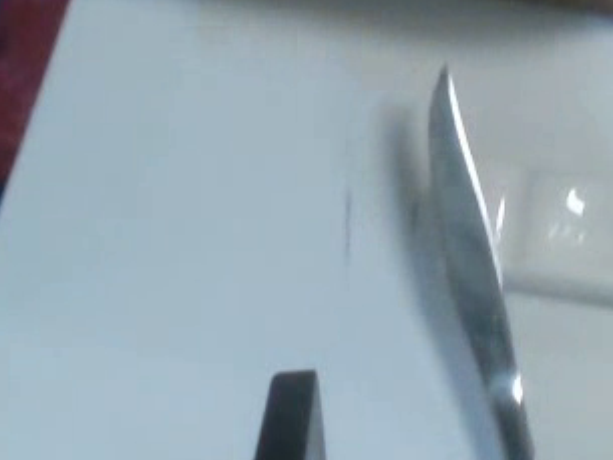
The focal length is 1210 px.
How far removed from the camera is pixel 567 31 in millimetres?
426

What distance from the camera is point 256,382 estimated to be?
0.41 meters

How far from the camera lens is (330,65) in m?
0.43

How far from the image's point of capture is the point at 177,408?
40.6 cm

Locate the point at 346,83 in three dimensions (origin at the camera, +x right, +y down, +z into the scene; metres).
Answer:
(0.014, -0.052, 0.428)

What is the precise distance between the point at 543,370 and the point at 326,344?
72 millimetres

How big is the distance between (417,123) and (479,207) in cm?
4.5

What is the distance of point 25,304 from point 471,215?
0.15 metres

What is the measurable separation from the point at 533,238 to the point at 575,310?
0.03m

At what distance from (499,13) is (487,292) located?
4.13 inches

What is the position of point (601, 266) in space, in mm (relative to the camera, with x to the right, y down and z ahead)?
(96, 12, 394)

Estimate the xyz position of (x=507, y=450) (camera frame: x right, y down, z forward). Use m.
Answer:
(0.064, 0.071, 0.390)

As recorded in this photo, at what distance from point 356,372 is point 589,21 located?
150 millimetres

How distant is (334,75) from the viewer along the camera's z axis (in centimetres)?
42.9

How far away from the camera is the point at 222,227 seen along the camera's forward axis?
1.375 feet

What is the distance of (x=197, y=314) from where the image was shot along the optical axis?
41.2cm

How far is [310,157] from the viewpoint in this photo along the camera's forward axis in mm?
423

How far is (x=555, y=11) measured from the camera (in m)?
0.43
